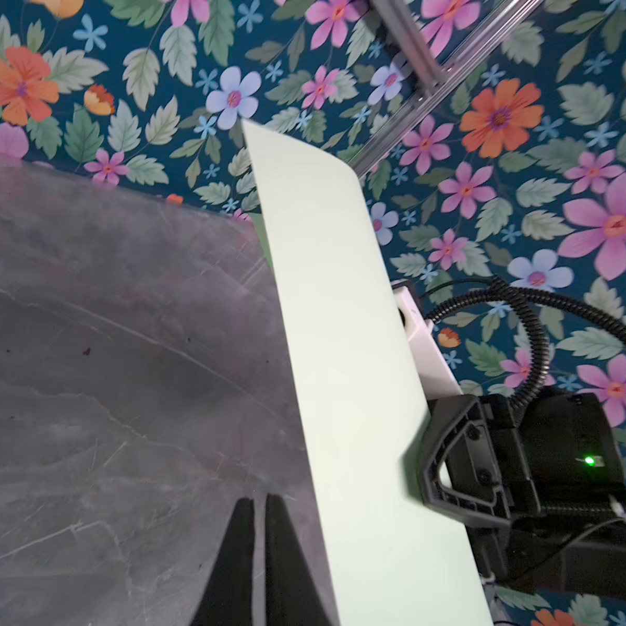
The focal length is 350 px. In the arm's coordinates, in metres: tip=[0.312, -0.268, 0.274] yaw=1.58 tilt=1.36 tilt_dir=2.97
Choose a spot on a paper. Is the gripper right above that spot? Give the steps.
Paper: at (345, 326)
Where the gripper would land: below the image
Offset right in the image ≈ 0.041 m
Offset up in the image ≈ 0.085 m
Image right, in the arm's axes = (cos(yaw), sin(yaw)) = (cos(1.58), sin(1.58)) = (-0.009, 1.000)
Image up, in the arm's axes = (-sin(yaw), cos(yaw)) = (-1.000, -0.009)
Move = offset right × image right + offset up × image up = 0.041 × (-0.009, 1.000) + 0.085 × (-1.000, -0.009) = (-0.085, 0.040) m
New position = tip + move = (0.312, -0.268) + (-0.085, 0.040) = (0.227, -0.228) m
Length of the move = √((-0.085)² + 0.040²) = 0.094 m
Lined up (within 0.02 m)? 0.094 ≥ 0.02, so no
